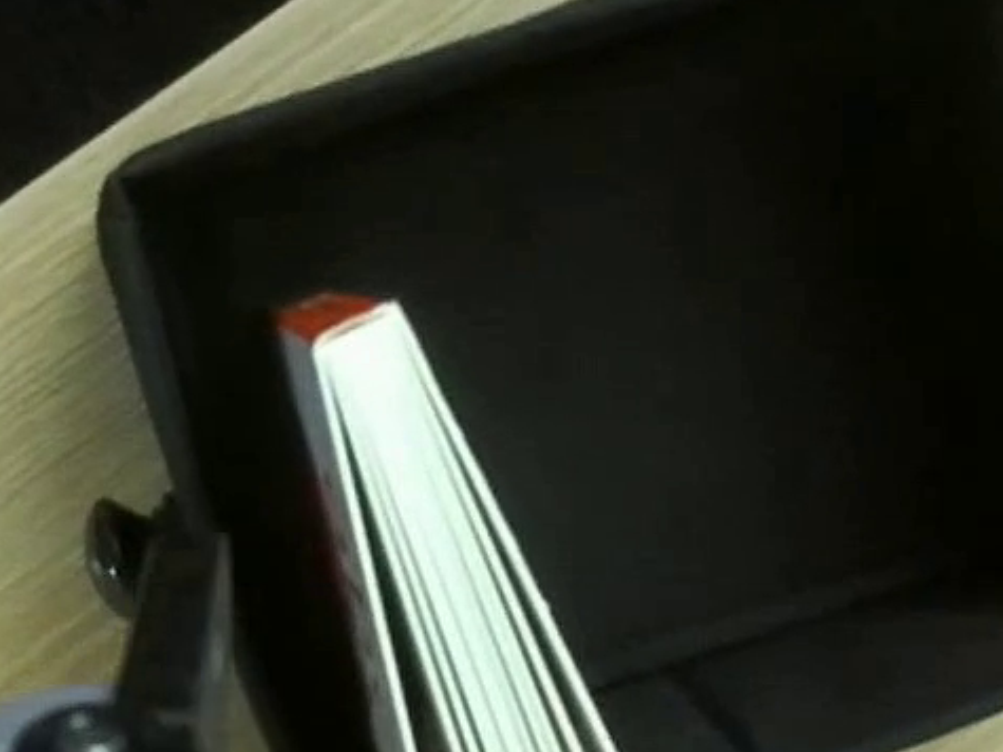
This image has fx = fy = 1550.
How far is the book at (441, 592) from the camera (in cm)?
23.1
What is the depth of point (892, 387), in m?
0.330
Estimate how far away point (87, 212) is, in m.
0.316
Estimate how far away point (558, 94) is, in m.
0.316
